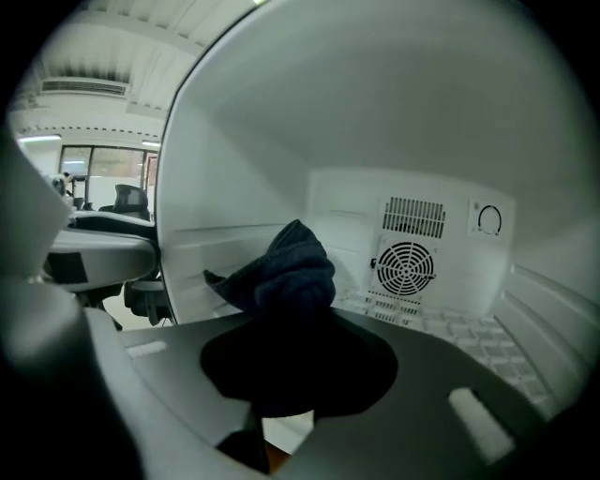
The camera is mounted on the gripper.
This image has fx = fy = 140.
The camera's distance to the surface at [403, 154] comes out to 4.9 inches.
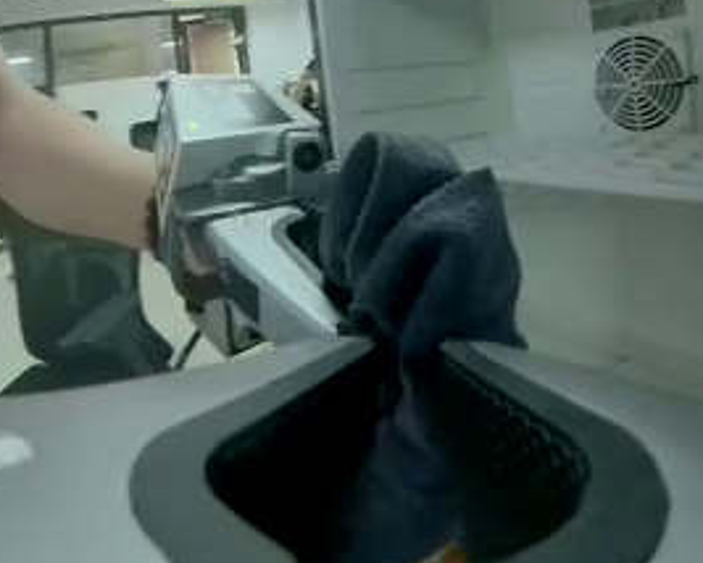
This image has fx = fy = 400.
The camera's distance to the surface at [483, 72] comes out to 14.6 inches.
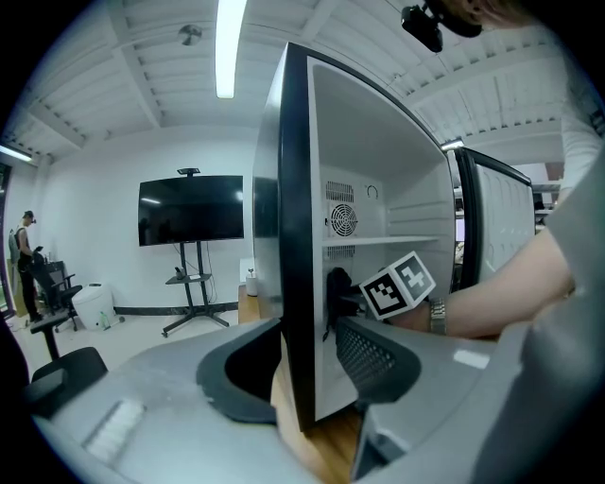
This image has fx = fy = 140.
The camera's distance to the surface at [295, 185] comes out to 3.3 inches.
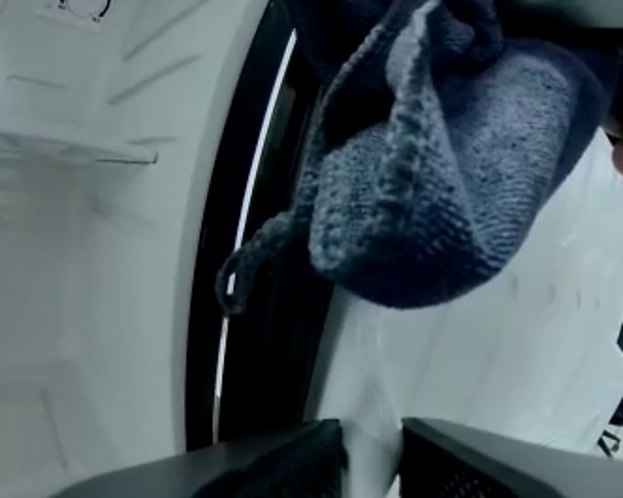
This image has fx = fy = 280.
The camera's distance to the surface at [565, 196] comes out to 5.9 inches.
